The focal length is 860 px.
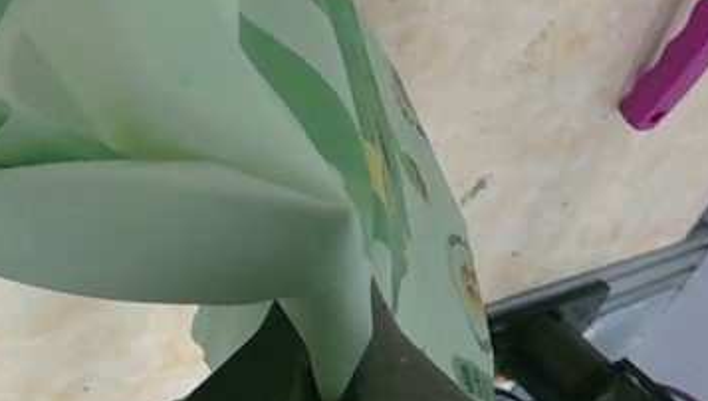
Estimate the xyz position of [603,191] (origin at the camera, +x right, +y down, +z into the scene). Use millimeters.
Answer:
(181, -7, 626)

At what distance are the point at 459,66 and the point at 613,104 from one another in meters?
0.177

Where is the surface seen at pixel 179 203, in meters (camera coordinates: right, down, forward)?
(-0.020, 0.000, 0.099)

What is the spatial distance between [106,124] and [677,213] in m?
0.736

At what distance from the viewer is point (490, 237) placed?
55.2 cm

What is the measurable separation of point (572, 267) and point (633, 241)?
0.285ft

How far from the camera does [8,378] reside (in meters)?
0.345

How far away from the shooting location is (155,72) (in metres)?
0.104

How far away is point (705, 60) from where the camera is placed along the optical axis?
503 mm

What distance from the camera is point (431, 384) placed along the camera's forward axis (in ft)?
0.300

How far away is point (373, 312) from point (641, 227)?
66.2cm

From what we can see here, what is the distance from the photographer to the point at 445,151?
0.448 meters

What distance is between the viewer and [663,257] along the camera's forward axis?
82.4 cm

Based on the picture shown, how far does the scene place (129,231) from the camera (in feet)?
0.333

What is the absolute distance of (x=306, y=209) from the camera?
99 millimetres

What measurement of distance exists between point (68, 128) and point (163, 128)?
0.043 ft

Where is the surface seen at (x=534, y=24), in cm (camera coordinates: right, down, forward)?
(9.0, -8.8, 42.7)
